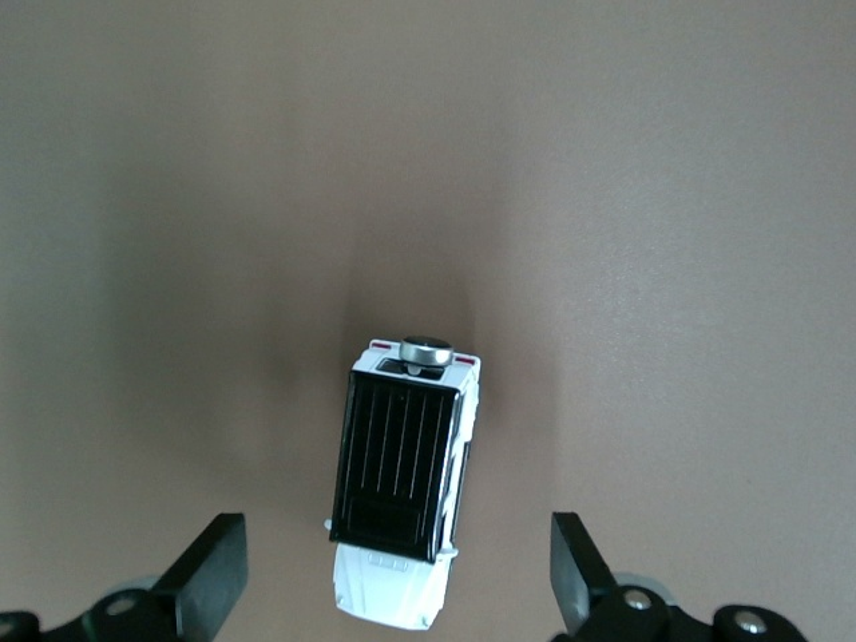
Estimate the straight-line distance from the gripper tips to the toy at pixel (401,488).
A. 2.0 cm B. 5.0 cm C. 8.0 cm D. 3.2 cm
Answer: D.
